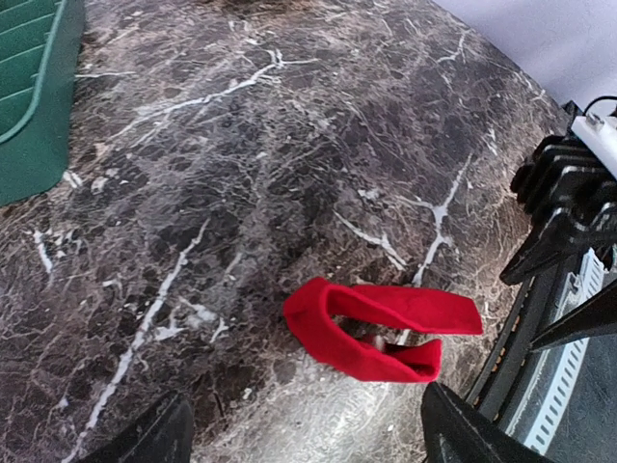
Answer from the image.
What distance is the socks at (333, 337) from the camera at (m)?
0.147
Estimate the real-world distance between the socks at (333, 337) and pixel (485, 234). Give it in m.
0.215
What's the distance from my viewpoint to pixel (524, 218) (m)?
0.301
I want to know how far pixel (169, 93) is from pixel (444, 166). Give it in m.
0.275
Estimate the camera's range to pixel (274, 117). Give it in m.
0.285
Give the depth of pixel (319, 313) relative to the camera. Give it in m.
0.145
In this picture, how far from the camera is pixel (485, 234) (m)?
0.281
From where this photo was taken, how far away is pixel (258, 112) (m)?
0.284
